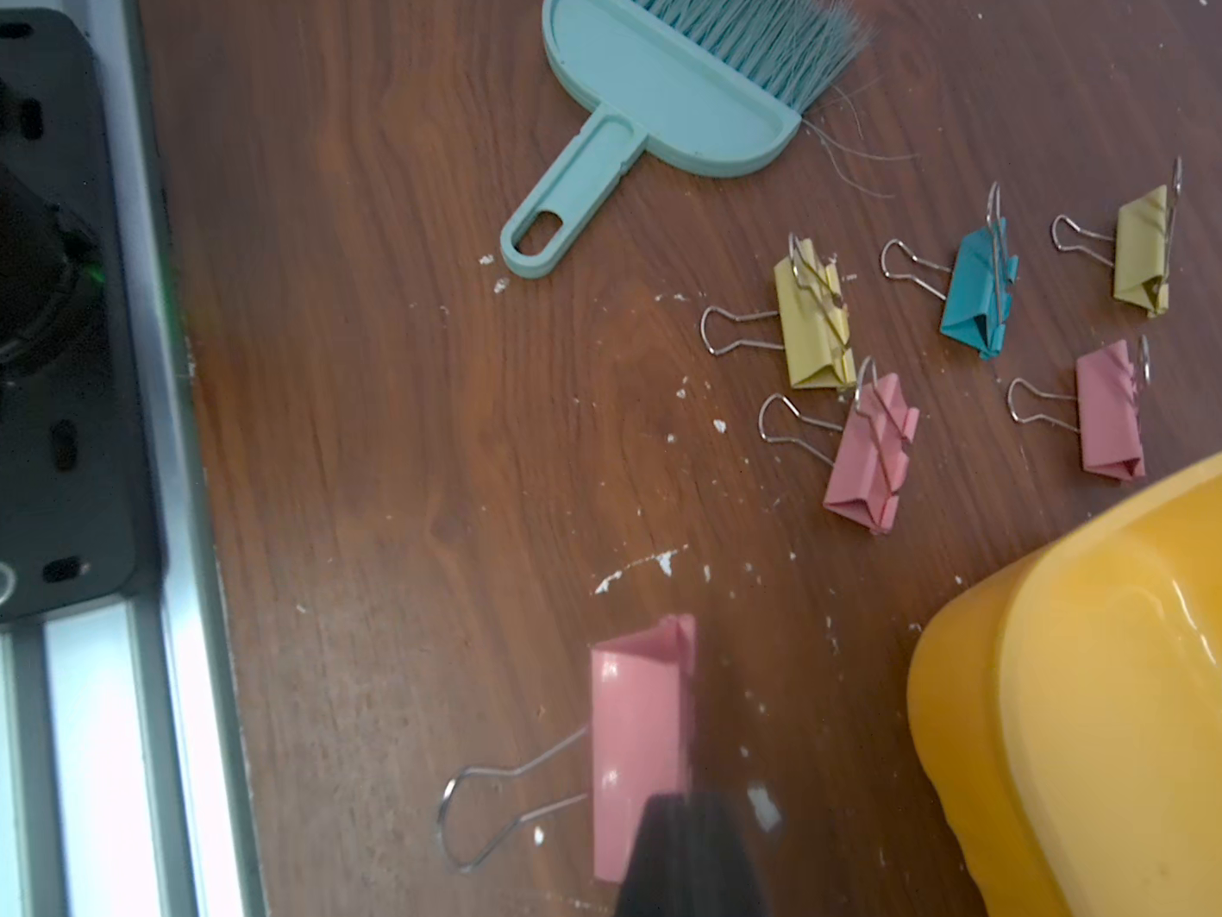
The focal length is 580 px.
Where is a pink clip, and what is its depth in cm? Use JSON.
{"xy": [1111, 436], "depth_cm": 25.5}
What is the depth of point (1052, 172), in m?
0.33
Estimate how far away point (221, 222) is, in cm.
22.3
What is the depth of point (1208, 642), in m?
0.23
